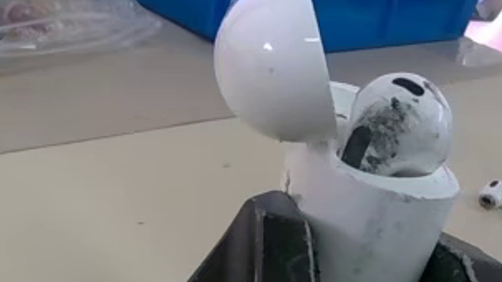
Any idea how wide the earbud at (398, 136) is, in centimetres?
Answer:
1.2 cm
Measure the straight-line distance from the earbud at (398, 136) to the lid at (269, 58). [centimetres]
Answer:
1.8 cm
